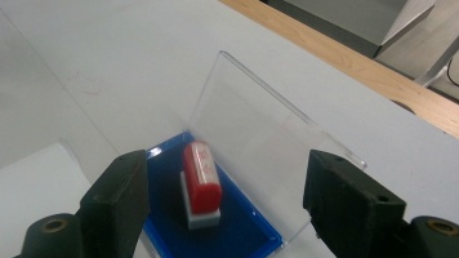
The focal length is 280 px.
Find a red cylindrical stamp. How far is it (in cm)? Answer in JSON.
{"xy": [199, 165], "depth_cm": 18.3}
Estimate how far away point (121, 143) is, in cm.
27.7
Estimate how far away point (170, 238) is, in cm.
20.8
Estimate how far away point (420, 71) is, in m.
1.511
